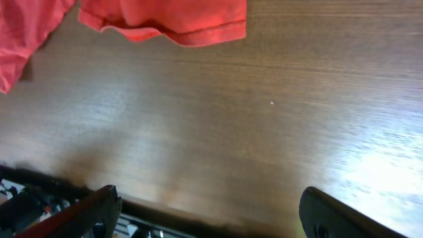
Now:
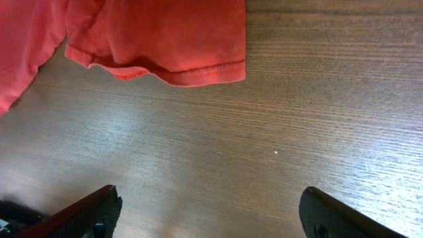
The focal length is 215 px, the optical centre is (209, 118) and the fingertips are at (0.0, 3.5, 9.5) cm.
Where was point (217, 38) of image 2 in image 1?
[221, 1]
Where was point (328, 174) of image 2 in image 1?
[316, 120]
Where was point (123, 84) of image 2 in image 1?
[132, 48]
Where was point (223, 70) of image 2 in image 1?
[226, 30]
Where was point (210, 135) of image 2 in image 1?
[214, 91]
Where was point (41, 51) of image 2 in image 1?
[52, 17]
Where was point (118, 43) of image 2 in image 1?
[131, 5]
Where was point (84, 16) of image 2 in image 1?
out of view
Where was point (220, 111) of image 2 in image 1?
[223, 68]
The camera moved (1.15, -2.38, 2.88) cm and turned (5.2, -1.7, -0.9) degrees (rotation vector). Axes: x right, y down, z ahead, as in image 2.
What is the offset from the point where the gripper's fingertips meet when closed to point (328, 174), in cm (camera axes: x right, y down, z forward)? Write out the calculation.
Match in image 1: (316, 120)
Lens distortion: small
With the camera's turn undone = (316, 120) rotated by (-5.2, 1.7, 0.9) degrees = (324, 142)
Parallax in y = 142 - 174 = -32 px
Pixels from centre = 142 - 118 = 24 px
Depth = (focal length * move down - pixels from centre * move ahead) / parallax = (215 * (-2.38) - 24 * 2.88) / (-32) = (-511.7 - 69.12) / (-32) = -580.82 / (-32) = 18.2 cm
Right of the camera = (x - centre x) * depth / focal length = (328 - 209) * 18.2 / 215 = 10.1 cm
Down from the camera = (y - centre y) * depth / focal length = (174 - 118) * 18.2 / 215 = 4.7 cm
From the fingertips = (right, down, depth) - fingertips = (10.1, 4.7, 18.2) - (0.0, 3.5, 9.5) = (10.1, 1.2, 8.7) cm
Is that point where the fingertips would close? no
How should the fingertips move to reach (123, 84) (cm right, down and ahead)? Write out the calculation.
Match in image 1: (132, 48)
Lens distortion: small
With the camera's turn undone = (132, 48) rotated by (-5.2, 1.7, 0.9) degrees = (142, 68)
Parallax in x = 142 - 123 = 19 px
Pixels from centre = 142 - 209 = -67 px
Depth = (focal length * move right - pixels from centre * move ahead) / parallax = (215 * 1.15 - (-67) * 2.88) / 19 = (247.25 - (-192.96)) / 19 = 440.21 / 19 = 23.2 cm
Right of the camera = (x - centre x) * depth / focal length = (123 - 209) * 23.2 / 215 = -9.3 cm
Down from the camera = (y - centre y) * depth / focal length = (84 - 118) * 23.2 / 215 = -3.7 cm
From the fingertips = (right, down, depth) - fingertips = (-9.3, -3.7, 23.2) - (0.0, 3.5, 9.5) = (-9.3, -7.2, 13.7) cm
Is that point where the fingertips would close? no
